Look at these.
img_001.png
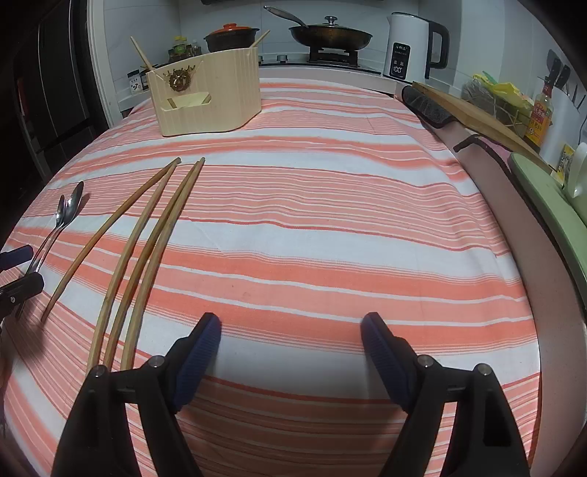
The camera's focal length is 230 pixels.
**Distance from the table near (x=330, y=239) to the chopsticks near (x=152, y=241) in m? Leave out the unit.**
0.135

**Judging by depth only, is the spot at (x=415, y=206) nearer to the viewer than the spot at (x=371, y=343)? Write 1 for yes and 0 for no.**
0

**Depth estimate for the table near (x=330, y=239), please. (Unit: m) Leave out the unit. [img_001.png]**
0.151

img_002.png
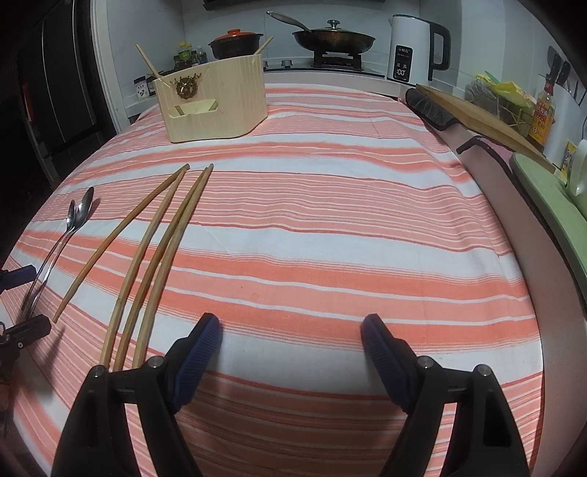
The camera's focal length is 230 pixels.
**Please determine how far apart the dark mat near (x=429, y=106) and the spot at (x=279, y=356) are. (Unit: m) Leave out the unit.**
0.450

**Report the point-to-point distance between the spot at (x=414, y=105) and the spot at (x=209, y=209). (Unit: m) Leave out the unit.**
0.469

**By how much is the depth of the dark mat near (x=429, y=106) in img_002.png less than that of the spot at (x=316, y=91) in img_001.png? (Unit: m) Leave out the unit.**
0.151

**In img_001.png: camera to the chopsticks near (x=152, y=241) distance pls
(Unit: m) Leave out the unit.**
0.153

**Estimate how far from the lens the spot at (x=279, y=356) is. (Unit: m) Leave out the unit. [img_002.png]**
0.110

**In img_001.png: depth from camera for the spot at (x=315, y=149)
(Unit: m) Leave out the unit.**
0.231

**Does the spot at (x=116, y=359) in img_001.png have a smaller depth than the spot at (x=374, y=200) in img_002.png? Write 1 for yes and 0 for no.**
1

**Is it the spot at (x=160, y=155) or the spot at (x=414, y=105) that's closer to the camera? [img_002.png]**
spot at (x=160, y=155)

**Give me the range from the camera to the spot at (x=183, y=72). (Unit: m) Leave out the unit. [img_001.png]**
0.207

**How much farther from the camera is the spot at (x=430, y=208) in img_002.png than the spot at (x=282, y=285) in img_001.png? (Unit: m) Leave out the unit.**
0.043

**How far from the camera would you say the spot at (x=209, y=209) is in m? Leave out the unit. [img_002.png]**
0.189

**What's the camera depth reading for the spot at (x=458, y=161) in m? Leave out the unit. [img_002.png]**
0.220

